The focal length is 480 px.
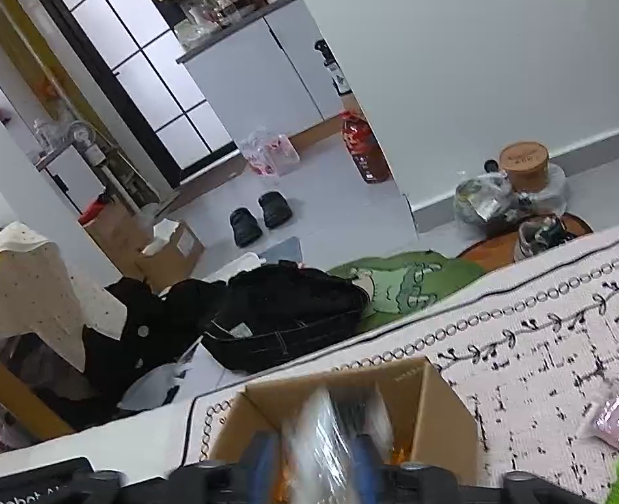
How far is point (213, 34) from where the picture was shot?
2.29 metres

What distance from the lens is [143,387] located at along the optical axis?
131.4cm

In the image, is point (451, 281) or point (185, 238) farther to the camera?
point (185, 238)

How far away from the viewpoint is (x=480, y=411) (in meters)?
0.33

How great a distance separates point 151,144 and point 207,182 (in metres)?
0.53

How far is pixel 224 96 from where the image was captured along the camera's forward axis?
243.1cm

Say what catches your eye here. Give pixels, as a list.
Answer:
- clear-and-white packet (322, 438)

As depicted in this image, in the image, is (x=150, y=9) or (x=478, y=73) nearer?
(x=478, y=73)

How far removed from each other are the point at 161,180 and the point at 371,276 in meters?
2.26

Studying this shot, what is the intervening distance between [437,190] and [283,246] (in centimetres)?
61.5

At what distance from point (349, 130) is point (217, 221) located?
36.04 inches

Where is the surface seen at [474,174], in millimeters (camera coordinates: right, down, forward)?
(468, -232, 1331)

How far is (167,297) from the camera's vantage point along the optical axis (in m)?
1.54

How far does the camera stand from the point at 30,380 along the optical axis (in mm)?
1357

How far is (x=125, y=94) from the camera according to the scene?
294.0 cm

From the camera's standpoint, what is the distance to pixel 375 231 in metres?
1.52

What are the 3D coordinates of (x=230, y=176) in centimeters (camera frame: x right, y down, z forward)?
(-46.7, -45.4, 284.0)

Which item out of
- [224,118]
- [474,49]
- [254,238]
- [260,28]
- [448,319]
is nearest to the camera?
[448,319]
